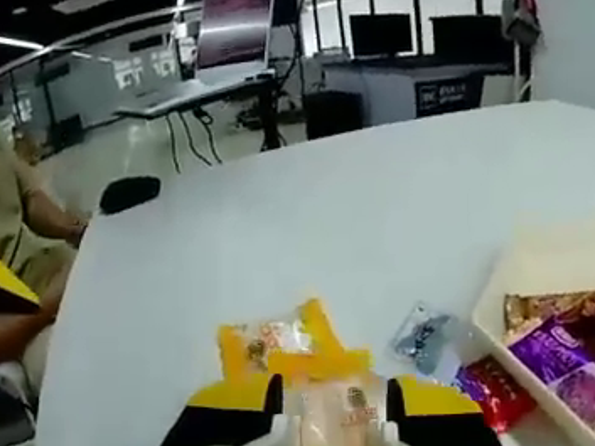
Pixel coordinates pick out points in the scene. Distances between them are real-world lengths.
From the spot at pixel (585, 411) to the spot at pixel (213, 207) it is 0.41 m.
Looking through the camera, the spot at pixel (213, 207) is about 0.43 m away.
The spot at pixel (204, 253) has a depth from the camera of 0.33 m.
